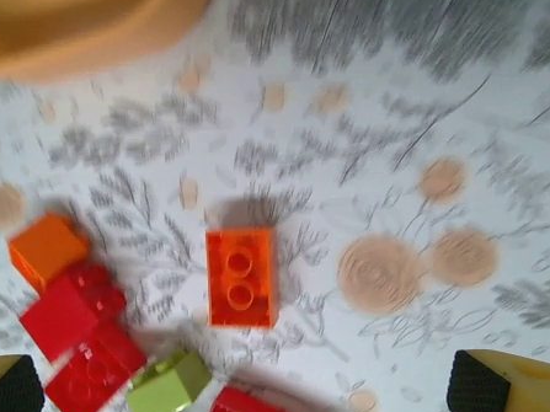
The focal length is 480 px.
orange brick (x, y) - x=239, y=277
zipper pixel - No zipper in this image.
